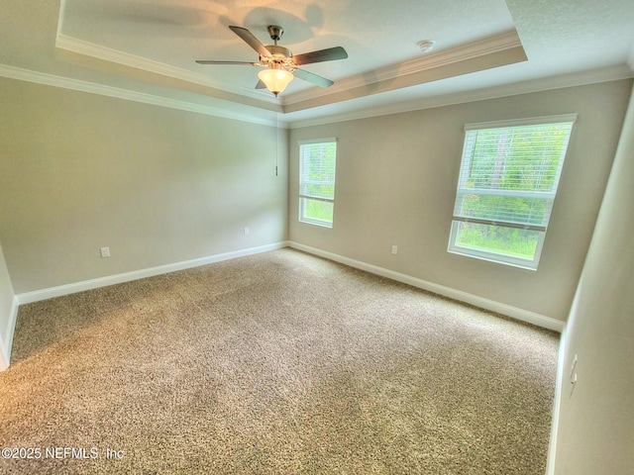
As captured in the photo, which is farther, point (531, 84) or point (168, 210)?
point (168, 210)

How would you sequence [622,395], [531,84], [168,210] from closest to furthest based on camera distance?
1. [622,395]
2. [531,84]
3. [168,210]

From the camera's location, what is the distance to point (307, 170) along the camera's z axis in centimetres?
465

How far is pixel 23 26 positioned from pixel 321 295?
3.26 meters

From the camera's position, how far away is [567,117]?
87.0 inches

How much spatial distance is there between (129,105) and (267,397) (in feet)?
11.5

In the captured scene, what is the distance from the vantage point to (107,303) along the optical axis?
279 cm

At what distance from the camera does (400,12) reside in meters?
1.74

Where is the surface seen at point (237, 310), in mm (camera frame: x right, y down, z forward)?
(-850, 776, 2738)

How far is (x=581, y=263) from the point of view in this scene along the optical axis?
7.57 ft

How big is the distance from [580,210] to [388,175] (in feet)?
6.32

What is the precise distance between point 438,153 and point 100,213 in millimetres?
4080

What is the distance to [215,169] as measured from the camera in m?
3.93

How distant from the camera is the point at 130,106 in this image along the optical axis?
306cm

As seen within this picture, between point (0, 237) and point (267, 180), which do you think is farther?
point (267, 180)

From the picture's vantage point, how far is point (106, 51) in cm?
235

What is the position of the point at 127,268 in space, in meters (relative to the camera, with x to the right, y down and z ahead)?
(-2.49, 0.41, 3.37)

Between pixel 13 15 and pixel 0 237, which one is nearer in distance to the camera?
pixel 13 15

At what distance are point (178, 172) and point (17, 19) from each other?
202 centimetres

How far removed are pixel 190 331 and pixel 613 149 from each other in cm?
389

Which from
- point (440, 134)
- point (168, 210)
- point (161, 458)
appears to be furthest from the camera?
point (168, 210)

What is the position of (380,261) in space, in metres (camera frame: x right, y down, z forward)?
(0.94, 0.36, 3.79)

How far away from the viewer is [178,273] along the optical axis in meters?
3.68
